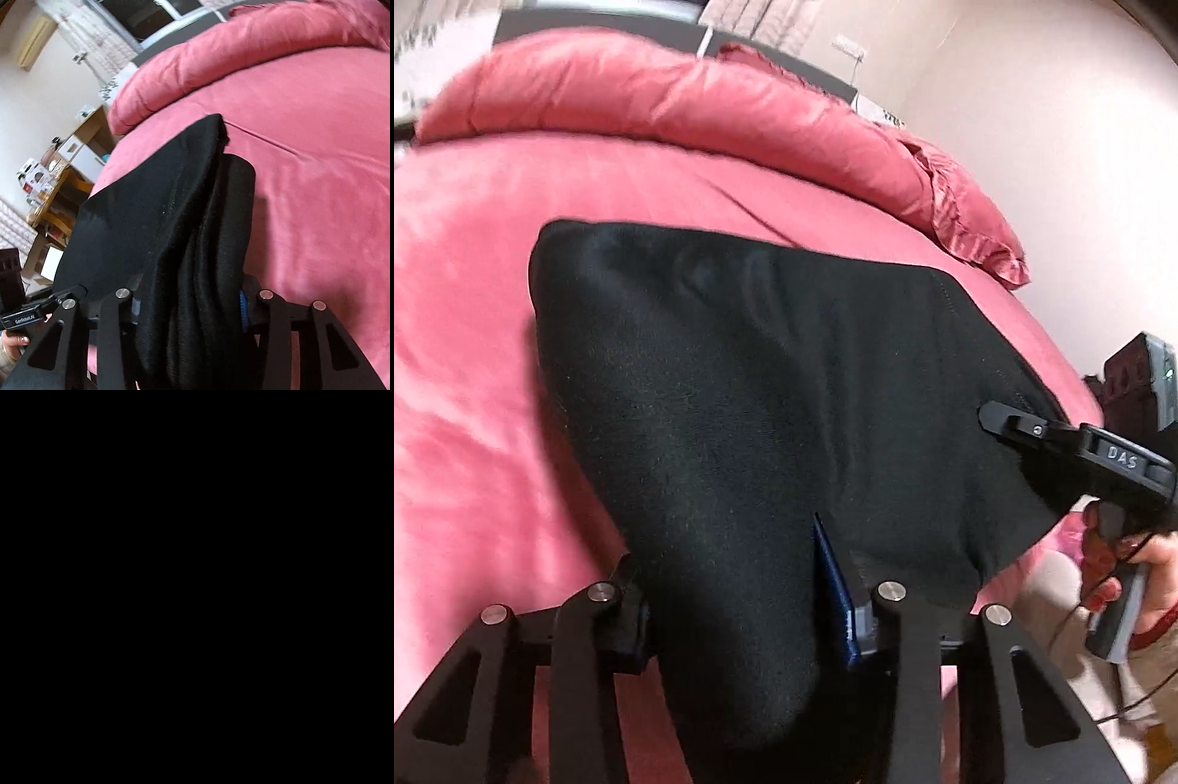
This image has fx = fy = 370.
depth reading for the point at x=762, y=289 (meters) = 0.19
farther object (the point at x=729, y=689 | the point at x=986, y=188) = point at x=986, y=188
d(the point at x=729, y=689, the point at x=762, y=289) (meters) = 0.17
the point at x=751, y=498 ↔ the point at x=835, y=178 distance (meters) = 0.78
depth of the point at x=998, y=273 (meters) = 1.02
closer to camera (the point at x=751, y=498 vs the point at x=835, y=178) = point at x=751, y=498
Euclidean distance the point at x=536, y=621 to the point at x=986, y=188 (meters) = 2.33
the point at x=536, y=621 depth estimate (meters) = 0.06
